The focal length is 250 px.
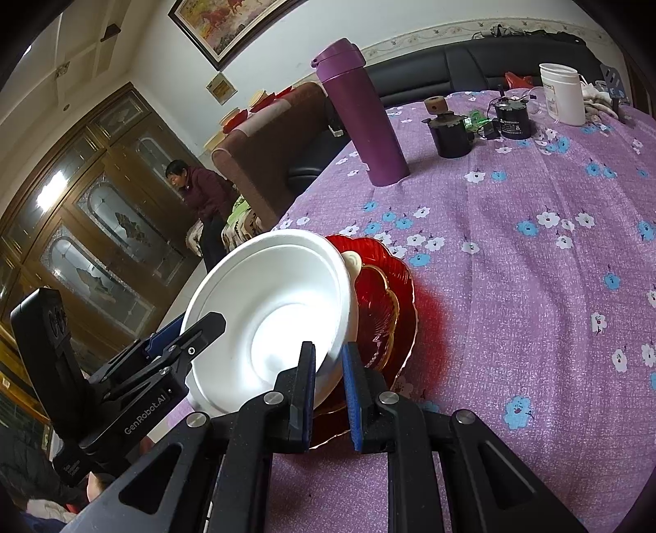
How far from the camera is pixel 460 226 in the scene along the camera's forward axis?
22.9 cm

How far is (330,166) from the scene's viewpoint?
473 millimetres

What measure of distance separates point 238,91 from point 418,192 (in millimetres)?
2275

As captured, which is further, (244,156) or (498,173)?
(244,156)

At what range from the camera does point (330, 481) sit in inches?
5.57

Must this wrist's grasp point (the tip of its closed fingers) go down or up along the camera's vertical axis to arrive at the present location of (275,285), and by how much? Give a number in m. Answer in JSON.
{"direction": "up", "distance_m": 0.034}

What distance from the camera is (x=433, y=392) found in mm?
152

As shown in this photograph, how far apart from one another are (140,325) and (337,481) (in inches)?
115.51

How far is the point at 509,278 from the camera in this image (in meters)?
0.168

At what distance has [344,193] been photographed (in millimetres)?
365

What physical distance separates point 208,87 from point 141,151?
1.142 m

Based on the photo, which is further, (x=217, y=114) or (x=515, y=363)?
(x=217, y=114)

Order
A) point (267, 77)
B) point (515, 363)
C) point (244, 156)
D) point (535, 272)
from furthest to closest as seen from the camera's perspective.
point (267, 77) > point (244, 156) > point (535, 272) > point (515, 363)

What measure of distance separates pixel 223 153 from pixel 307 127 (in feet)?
2.000

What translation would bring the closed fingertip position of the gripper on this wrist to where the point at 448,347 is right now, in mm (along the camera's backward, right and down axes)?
(-34, 90, 11)

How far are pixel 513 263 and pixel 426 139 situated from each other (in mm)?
309

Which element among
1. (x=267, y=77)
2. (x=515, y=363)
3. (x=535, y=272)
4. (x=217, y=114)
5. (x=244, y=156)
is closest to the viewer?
(x=515, y=363)

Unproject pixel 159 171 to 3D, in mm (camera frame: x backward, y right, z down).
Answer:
(-2288, -1922, -1308)

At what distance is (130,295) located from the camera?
2.147 metres

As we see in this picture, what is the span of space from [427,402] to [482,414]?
4.2 cm

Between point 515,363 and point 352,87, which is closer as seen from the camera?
point 515,363

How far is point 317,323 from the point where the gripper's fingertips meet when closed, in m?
0.058

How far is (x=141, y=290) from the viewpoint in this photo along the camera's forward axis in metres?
2.244

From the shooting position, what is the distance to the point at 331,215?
335 mm

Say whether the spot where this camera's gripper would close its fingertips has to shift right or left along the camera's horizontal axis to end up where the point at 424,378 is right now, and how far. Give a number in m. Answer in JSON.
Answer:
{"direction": "right", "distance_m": 0.072}

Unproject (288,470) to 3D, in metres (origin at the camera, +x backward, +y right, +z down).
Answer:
(-0.159, -0.028, 0.149)

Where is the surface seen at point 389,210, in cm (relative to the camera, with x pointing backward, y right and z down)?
(-29.6, 8.1, -8.9)
